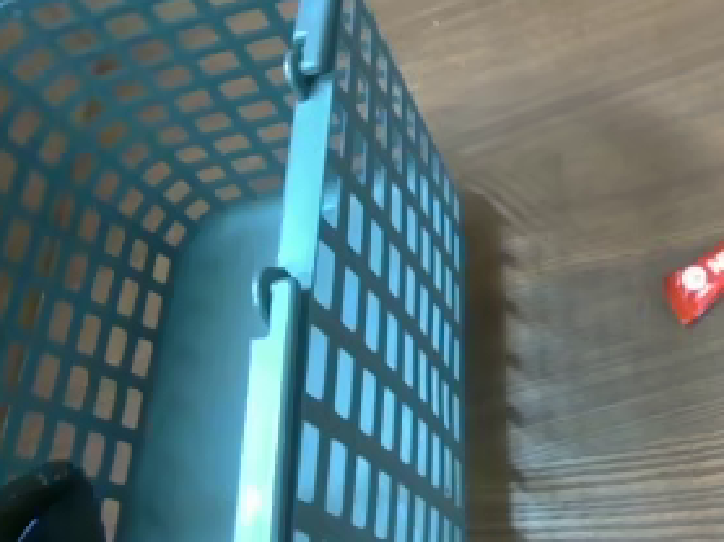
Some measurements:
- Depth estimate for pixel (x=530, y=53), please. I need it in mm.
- 648 mm
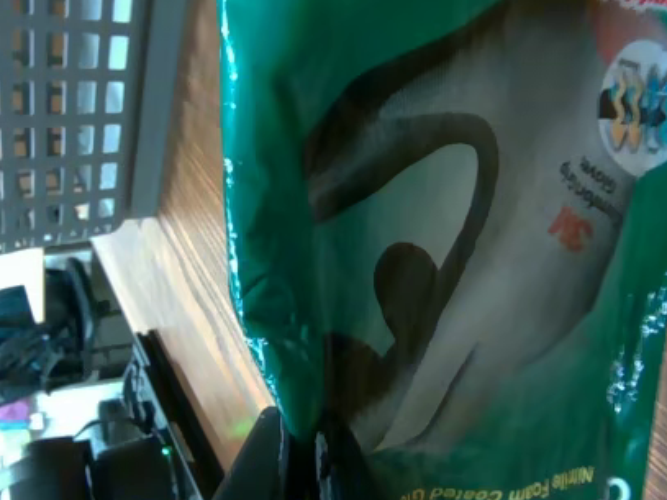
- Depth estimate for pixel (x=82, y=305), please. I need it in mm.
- 2330 mm
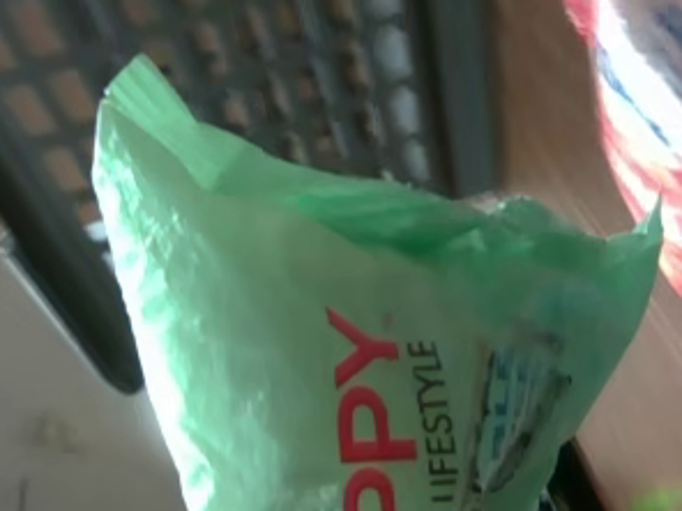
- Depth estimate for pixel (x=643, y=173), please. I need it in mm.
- 167 mm
